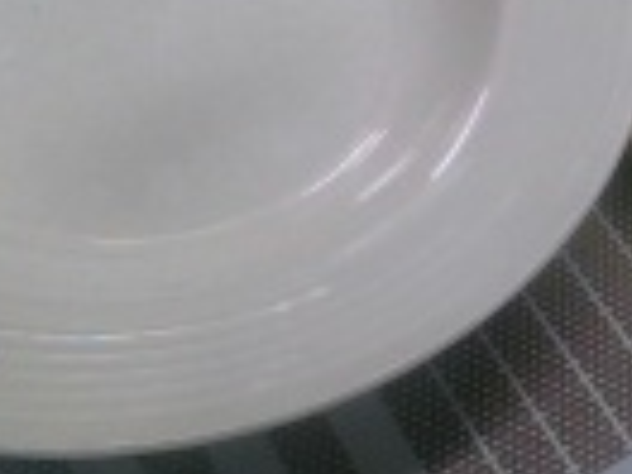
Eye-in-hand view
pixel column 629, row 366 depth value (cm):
20.5
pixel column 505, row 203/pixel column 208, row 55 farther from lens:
pixel column 208, row 55
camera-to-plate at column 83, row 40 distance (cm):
23.4
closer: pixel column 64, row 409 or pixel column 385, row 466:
pixel column 64, row 409
